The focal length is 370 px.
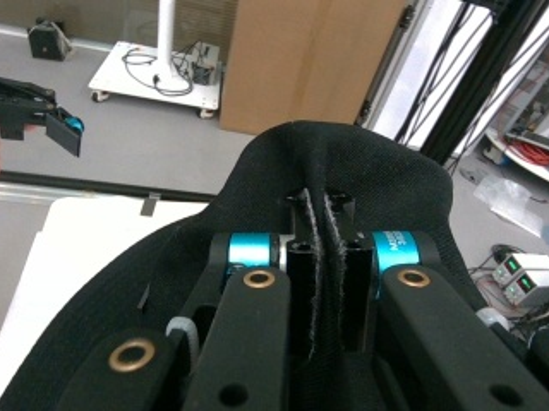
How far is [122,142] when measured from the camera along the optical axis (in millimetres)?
1774

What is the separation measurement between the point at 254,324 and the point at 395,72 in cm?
208.0

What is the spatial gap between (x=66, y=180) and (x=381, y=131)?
1.610 meters

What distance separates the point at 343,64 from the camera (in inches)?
73.86

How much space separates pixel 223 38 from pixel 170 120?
0.770m

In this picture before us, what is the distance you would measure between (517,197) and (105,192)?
2.353 m

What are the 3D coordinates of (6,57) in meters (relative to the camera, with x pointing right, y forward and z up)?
(-1.522, 2.095, 0.842)

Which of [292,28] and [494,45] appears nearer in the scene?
[494,45]

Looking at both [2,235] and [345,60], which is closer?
[2,235]

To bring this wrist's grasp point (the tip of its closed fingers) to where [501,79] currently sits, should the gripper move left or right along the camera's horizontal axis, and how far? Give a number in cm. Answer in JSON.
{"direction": "right", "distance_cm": 78.4}

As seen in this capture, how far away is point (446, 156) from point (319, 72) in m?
0.823

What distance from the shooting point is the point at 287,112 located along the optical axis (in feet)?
6.708

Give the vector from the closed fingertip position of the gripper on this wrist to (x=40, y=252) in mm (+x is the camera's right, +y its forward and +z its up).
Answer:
(-334, 403, -59)

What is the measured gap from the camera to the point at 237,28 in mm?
1764

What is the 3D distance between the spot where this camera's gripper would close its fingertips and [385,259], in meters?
0.034

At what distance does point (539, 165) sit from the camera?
96.92 inches

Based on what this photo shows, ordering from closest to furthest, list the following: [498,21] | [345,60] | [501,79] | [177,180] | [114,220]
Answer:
[114,220] → [498,21] → [501,79] → [177,180] → [345,60]

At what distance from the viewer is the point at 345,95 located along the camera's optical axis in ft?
6.519

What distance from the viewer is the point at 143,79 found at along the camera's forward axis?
210.2cm

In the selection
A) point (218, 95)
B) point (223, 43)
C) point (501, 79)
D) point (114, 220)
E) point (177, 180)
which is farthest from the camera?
point (223, 43)

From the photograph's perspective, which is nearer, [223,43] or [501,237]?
[501,237]

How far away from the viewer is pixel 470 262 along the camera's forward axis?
5.864 ft

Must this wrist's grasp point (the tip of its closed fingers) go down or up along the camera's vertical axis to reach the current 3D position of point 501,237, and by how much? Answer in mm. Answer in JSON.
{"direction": "down", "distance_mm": 165}

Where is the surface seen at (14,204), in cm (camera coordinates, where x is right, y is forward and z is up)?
(-95.0, 135.4, 0.3)

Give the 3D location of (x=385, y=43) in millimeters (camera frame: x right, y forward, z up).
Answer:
(544, 1825, 798)

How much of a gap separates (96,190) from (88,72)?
1.064 metres

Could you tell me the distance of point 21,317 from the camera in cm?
44.6
